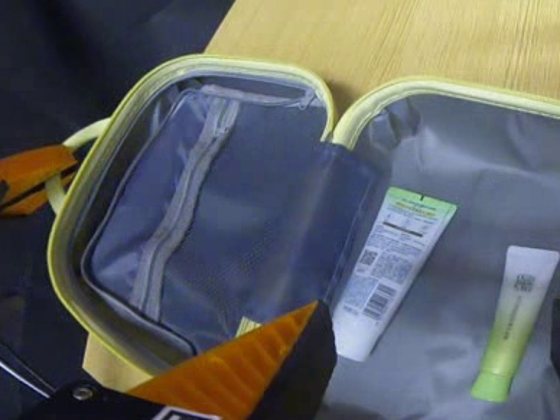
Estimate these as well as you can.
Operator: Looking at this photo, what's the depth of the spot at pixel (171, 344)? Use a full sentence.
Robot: The distance between the lens and the spot at pixel (171, 344) is 0.392 m.
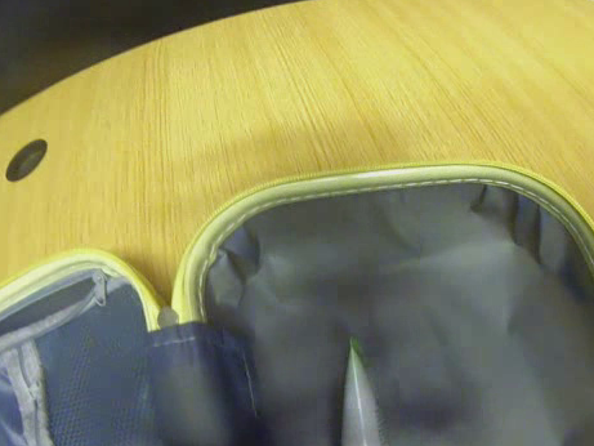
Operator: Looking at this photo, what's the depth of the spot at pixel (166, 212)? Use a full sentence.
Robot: The distance between the lens and the spot at pixel (166, 212) is 0.317 m.
